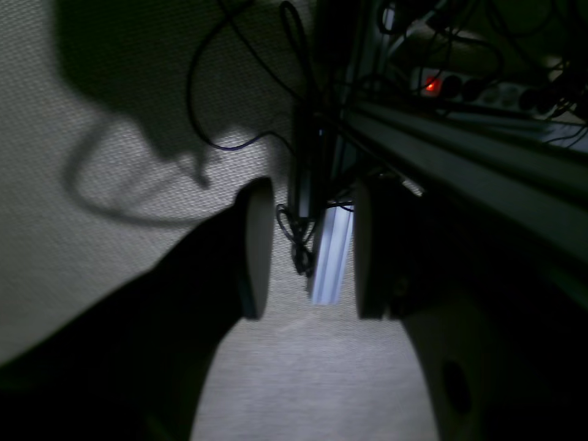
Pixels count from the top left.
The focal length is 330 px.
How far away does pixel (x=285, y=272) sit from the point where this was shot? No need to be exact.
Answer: 76 centimeters.
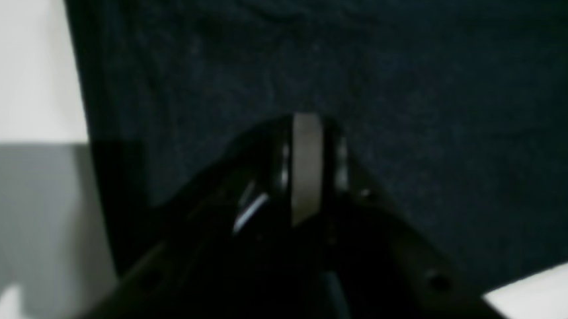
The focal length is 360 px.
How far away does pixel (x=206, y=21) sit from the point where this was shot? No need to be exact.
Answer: 13 centimeters.
